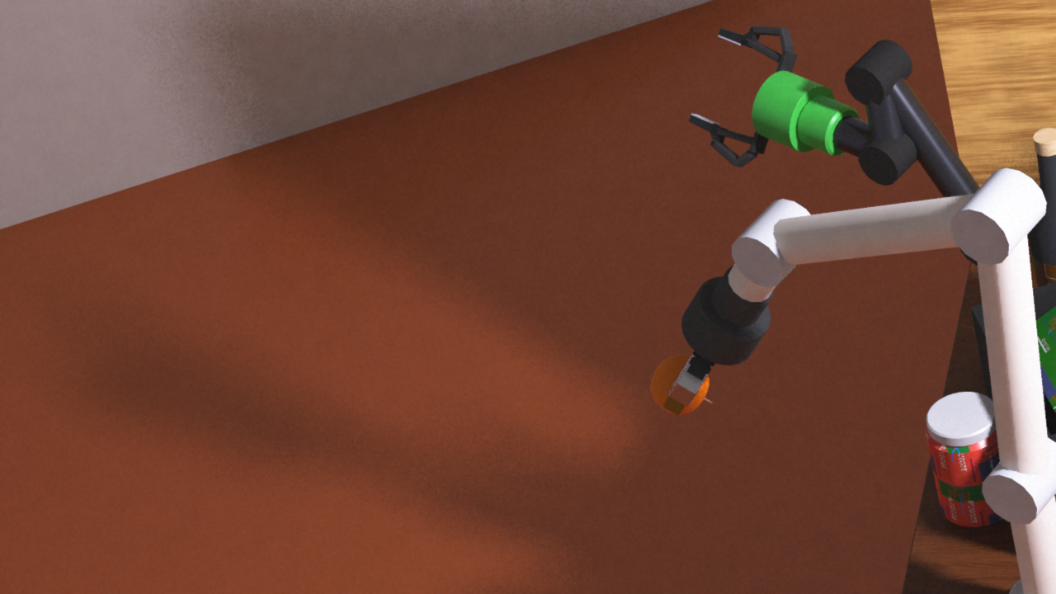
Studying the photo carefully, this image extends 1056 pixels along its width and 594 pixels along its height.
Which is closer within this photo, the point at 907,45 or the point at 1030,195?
the point at 1030,195

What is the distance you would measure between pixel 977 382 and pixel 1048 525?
457 millimetres

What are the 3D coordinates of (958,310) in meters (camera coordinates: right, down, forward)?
(0.683, 0.022, 4.961)

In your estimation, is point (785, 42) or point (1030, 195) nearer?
point (1030, 195)

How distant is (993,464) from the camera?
334.5 centimetres

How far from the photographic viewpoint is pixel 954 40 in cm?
369.1

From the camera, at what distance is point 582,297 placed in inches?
205.78

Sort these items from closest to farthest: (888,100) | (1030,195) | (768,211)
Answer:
(1030,195) < (768,211) < (888,100)

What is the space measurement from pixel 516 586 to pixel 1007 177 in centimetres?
188.5

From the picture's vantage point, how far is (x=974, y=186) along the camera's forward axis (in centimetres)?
347.6

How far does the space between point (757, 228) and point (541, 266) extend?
2.146 metres

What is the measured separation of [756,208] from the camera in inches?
209.29

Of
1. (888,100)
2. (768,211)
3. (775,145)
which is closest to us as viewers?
(768,211)

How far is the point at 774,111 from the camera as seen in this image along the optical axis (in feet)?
11.608

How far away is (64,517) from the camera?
5073 mm

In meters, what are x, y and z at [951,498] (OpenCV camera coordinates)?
(0.458, 0.218, 3.377)

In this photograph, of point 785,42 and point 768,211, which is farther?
point 785,42

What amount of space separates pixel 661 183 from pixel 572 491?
810 mm

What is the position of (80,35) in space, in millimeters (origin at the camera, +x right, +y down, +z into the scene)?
(-809, -474, 5652)

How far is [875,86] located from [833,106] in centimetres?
9.0

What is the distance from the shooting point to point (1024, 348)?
301.3 centimetres

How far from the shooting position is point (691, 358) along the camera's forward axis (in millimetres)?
3314

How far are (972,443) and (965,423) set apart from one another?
0.024 meters
